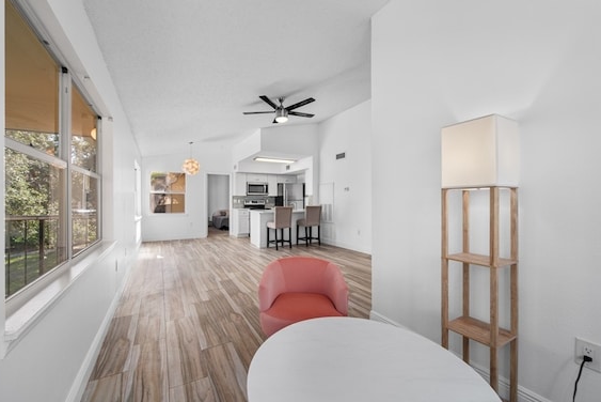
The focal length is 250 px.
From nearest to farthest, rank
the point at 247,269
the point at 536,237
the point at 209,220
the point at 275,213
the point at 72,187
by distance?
the point at 536,237, the point at 72,187, the point at 247,269, the point at 275,213, the point at 209,220

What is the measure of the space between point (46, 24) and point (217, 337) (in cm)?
237

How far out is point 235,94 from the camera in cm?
369

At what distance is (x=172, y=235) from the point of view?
23.8 feet

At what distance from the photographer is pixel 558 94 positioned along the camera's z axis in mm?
1355

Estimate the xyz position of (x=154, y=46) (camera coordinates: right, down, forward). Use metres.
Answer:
(-1.37, -1.43, 2.27)

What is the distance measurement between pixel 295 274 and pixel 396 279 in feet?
2.84

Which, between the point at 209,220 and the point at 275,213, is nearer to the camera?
the point at 275,213

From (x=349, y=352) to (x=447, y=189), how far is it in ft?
3.72

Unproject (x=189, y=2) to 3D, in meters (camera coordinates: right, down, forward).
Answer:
(-0.85, -1.50, 1.87)

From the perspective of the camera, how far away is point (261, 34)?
2401 mm

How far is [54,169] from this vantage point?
148 cm

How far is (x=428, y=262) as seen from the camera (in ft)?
6.44

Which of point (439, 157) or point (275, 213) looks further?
point (275, 213)

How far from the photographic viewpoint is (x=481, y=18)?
1636 millimetres

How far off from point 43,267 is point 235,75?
2.69m

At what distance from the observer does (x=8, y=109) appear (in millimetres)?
1037

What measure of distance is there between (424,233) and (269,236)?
4796 mm

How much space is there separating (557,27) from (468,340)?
69.8 inches

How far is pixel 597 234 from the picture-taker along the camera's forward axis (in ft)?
4.14

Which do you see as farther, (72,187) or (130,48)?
(130,48)

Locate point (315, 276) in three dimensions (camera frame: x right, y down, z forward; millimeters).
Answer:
(113, 638, 2161)

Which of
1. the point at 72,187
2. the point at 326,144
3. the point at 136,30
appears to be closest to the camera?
the point at 72,187
